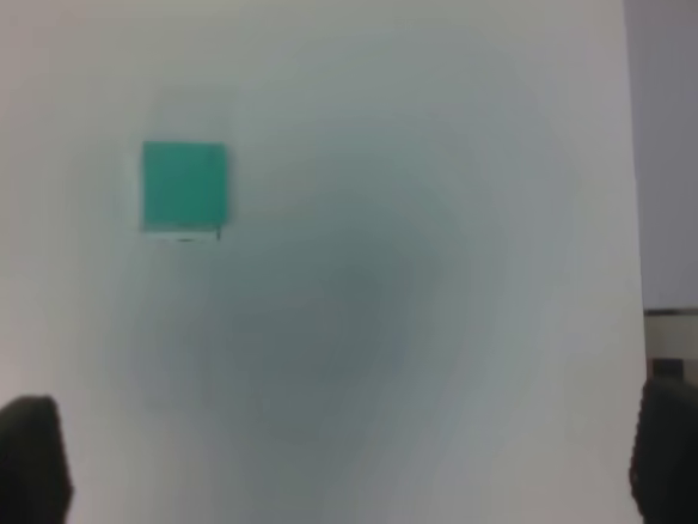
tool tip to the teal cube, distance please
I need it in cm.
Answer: 25.4
